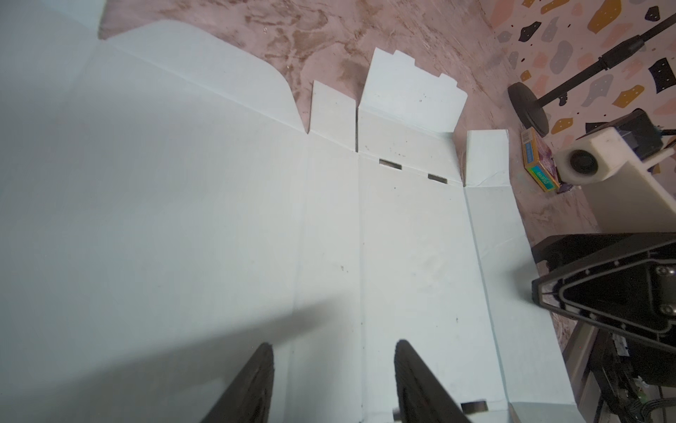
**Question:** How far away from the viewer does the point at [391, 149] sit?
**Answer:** 7.6 in

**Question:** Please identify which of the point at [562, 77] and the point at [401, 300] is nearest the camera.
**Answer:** the point at [401, 300]

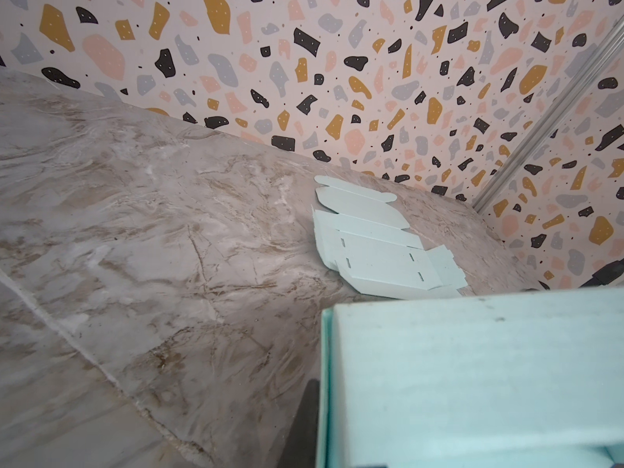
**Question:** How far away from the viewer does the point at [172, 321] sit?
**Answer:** 10.4 in

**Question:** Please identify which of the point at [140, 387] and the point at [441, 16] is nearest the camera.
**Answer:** the point at [140, 387]

